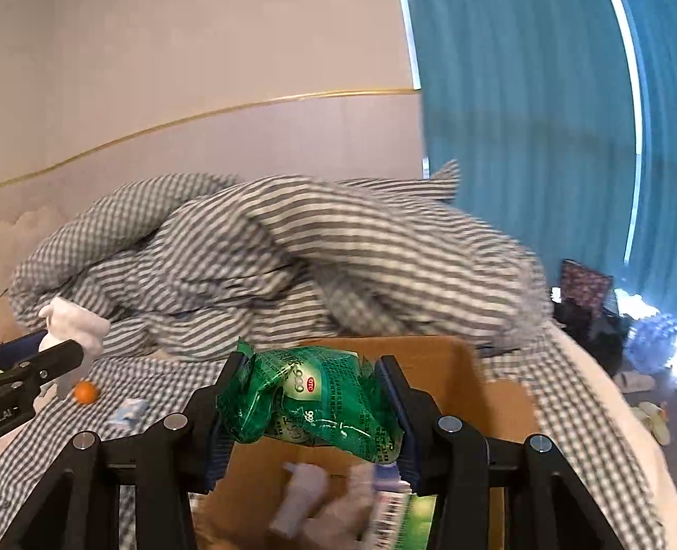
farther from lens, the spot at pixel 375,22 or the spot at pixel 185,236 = spot at pixel 375,22
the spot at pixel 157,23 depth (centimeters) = 99.9
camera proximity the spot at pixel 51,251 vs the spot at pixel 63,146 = spot at pixel 51,251
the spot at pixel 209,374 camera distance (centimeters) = 57.6
